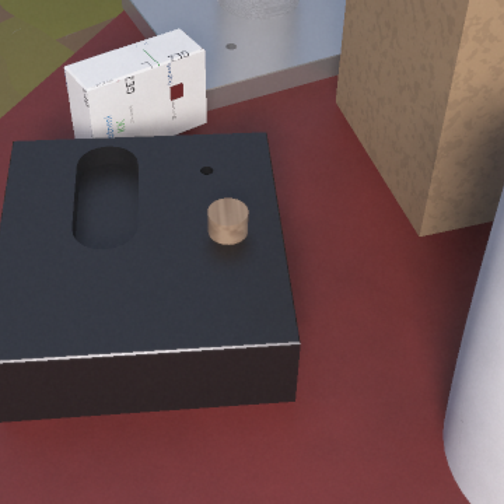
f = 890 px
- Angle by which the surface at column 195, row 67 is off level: 90°
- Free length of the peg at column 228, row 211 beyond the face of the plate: 0.009 m
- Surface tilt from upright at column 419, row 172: 0°
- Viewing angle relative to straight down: 44°
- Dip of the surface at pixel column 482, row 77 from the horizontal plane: 90°
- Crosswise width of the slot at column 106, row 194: 0.023 m
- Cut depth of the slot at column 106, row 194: 0.009 m
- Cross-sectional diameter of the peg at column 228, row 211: 0.014 m
